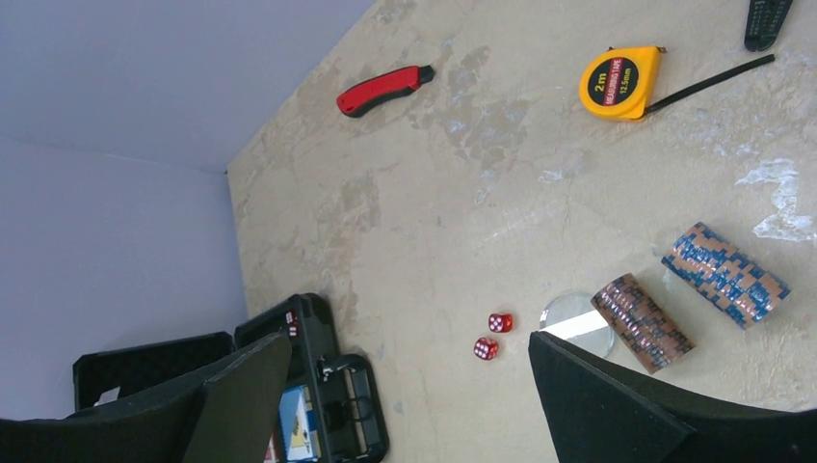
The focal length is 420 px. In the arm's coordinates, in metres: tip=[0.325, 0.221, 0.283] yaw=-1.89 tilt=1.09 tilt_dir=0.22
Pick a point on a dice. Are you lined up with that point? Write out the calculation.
Dice: at (486, 347)
Where the gripper would land if lowered straight down: (626, 311)
Gap right in the picture: about -0.141 m
Gap up in the picture: about -0.039 m
Picture right, in the arm's axes = (cos(yaw), sin(yaw)) = (cos(-1.89), sin(-1.89)) = (-0.314, -0.949)
Picture up, in the arm's axes = (-sin(yaw), cos(yaw)) = (0.949, -0.314)
Move = gap right * picture right + gap up * picture up = -0.141 * (-0.314, -0.949) + (-0.039) * (0.949, -0.314) = (0.007, 0.146) m
New position = tip + move = (0.325, 0.221) + (0.007, 0.146) = (0.332, 0.367) m
Distance to move = sqrt(0.007^2 + 0.146^2) = 0.146 m
Lined up (within 0.02 m)? 0.146 >= 0.02, so no
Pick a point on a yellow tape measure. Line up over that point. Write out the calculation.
Yellow tape measure: at (619, 76)
Where the gripper would land if lowered straight down: (626, 311)
Gap right in the picture: about 0.005 m
Gap up in the picture: about 0.188 m
Picture right, in the arm's axes = (cos(yaw), sin(yaw)) = (cos(-1.89), sin(-1.89)) = (-0.314, -0.949)
Picture up, in the arm's axes = (-sin(yaw), cos(yaw)) = (0.949, -0.314)
Move = gap right * picture right + gap up * picture up = 0.005 * (-0.314, -0.949) + 0.188 * (0.949, -0.314) = (0.177, -0.064) m
New position = tip + move = (0.325, 0.221) + (0.177, -0.064) = (0.502, 0.157) m
Distance to move = sqrt(0.177^2 + (-0.064)^2) = 0.188 m
Lined up before the move (within 0.02 m)? 0.188 >= 0.02, so no
